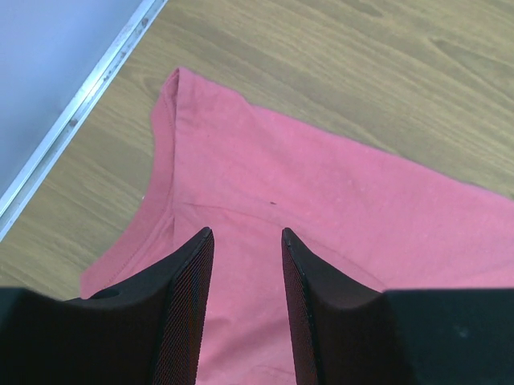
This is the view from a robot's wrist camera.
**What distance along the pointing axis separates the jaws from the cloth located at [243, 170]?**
0.113 meters ahead.

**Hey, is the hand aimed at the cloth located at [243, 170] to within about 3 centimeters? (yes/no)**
no

